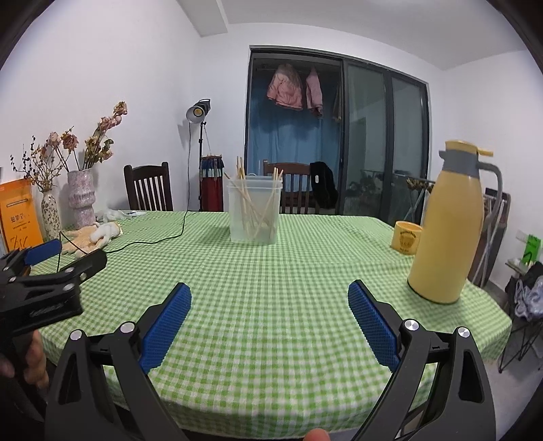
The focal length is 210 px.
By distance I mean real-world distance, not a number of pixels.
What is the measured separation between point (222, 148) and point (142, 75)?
3.702 feet

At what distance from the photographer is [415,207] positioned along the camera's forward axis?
2.136 meters

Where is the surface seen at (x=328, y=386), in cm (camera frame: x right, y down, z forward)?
(6.5, 17.8, 17.3)

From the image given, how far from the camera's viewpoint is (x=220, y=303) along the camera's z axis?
1.050ft

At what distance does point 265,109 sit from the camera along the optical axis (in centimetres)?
295.8

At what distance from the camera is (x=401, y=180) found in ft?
7.209

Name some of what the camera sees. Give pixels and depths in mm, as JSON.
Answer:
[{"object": "yellow mug", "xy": [406, 237], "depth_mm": 501}, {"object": "yellow flask", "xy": [447, 230], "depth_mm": 267}]

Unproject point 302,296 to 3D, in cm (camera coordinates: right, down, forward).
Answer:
(5.7, 12.5, 34.6)

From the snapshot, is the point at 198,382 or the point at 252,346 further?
the point at 252,346

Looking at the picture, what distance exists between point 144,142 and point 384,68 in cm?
267.9

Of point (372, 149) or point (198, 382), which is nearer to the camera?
point (198, 382)

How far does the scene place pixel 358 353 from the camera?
214 millimetres

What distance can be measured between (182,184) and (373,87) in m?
2.417

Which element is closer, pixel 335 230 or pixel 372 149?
pixel 335 230

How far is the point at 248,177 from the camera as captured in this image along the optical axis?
0.636 metres

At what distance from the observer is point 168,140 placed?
151.8 cm

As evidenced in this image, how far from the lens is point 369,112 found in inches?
77.98

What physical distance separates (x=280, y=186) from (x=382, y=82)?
2.495 metres
